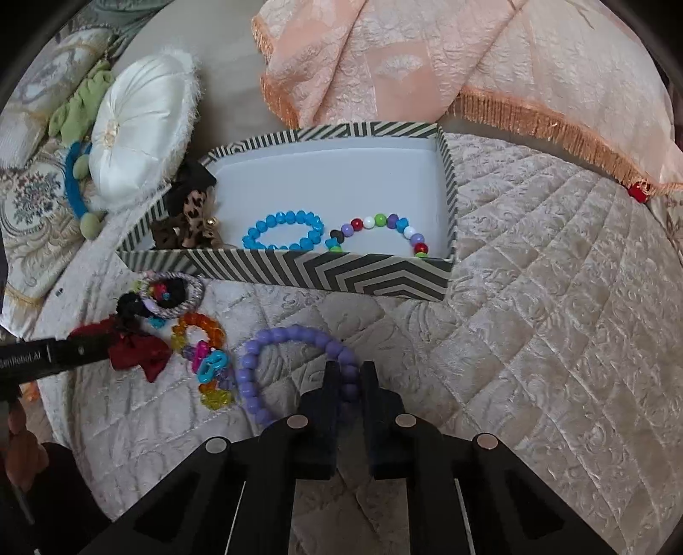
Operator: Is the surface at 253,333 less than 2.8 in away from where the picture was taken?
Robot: No.
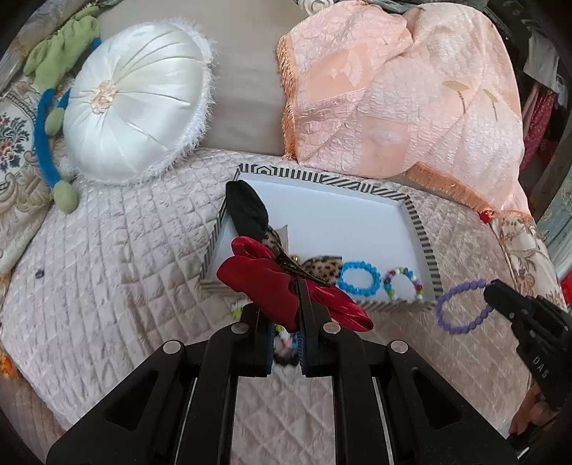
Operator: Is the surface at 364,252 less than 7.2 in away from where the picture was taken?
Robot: No.
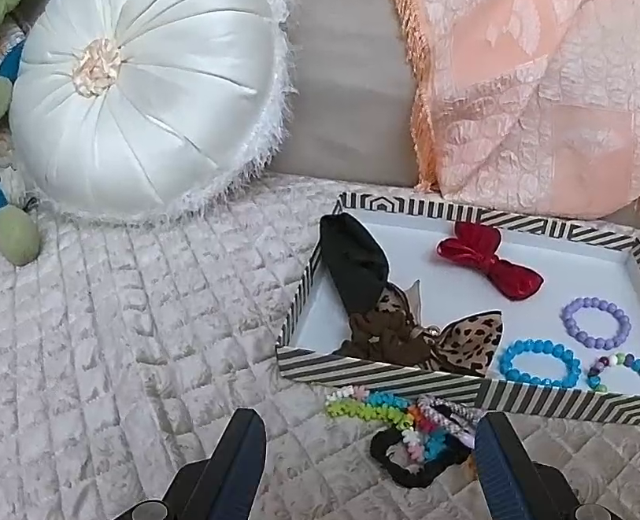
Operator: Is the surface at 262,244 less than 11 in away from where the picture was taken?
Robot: No.
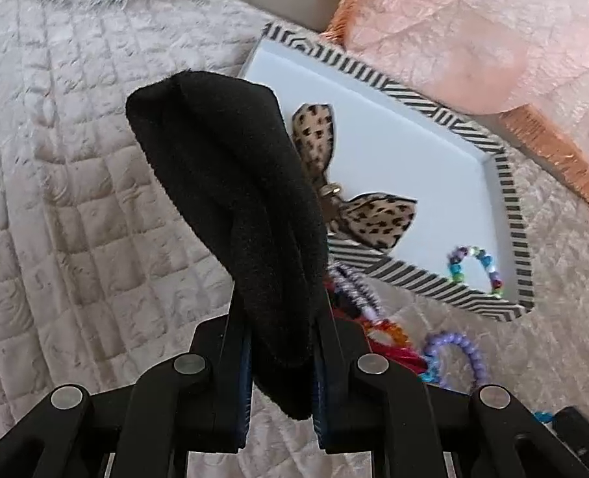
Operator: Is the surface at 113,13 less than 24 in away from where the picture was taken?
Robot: Yes.
